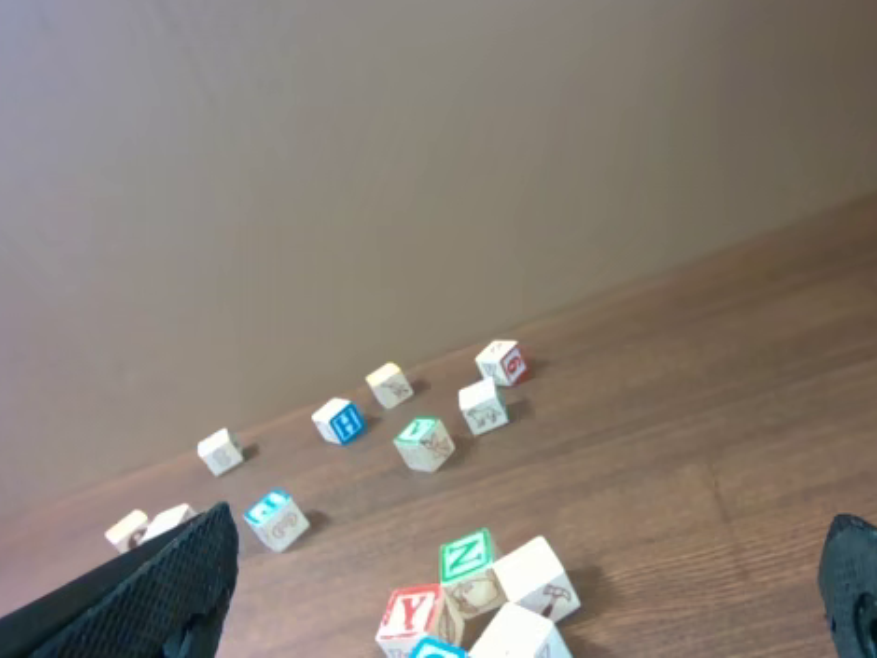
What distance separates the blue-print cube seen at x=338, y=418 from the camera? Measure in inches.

22 inches

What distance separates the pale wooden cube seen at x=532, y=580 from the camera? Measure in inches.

12 inches

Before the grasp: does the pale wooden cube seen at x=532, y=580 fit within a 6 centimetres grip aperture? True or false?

True

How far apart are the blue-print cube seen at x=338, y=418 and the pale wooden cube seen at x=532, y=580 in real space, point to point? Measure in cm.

31 centimetres

